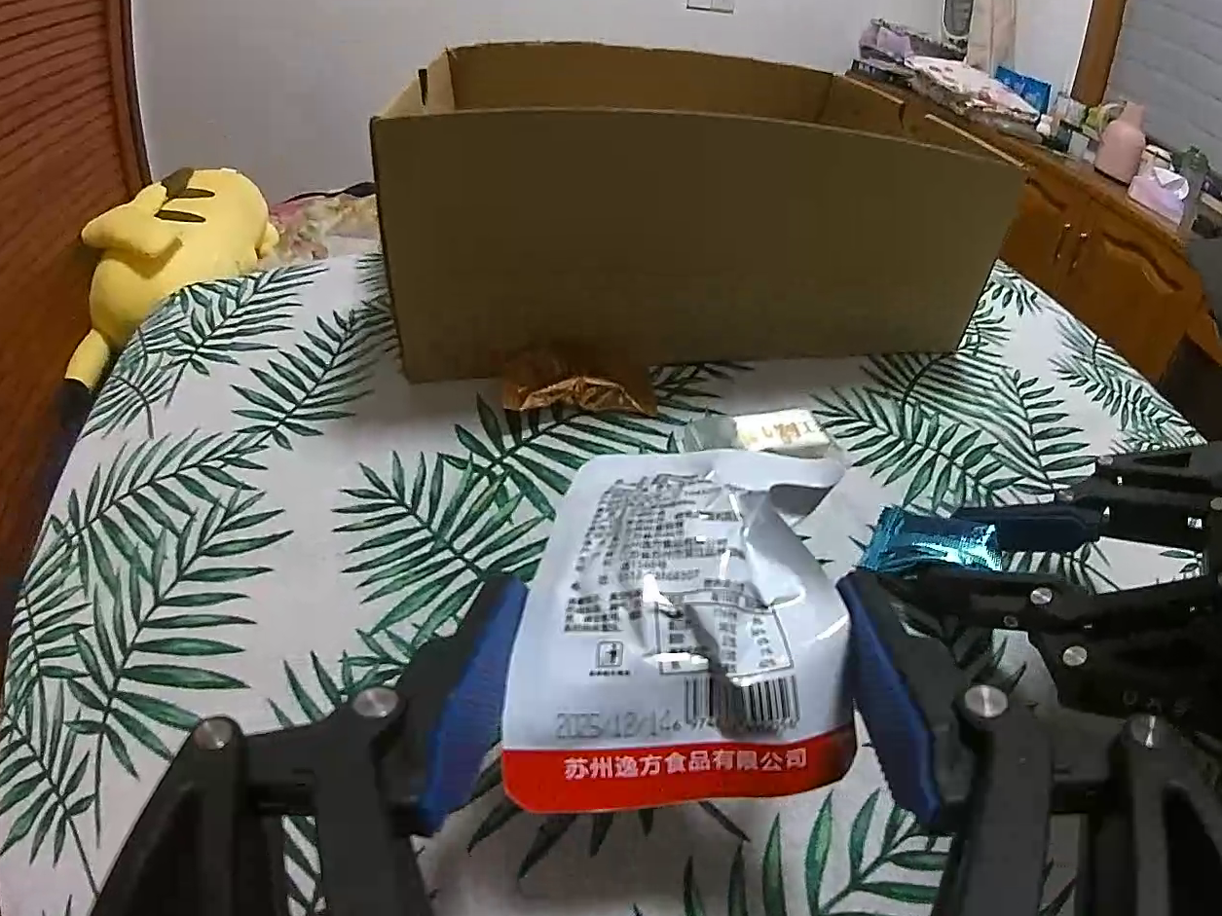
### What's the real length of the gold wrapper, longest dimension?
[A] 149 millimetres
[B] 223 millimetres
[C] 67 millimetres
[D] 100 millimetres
[C] 67 millimetres

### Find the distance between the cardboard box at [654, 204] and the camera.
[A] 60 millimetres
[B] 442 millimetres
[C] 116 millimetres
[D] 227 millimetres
[D] 227 millimetres

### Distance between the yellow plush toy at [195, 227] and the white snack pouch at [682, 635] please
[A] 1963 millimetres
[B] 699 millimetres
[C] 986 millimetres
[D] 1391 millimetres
[C] 986 millimetres

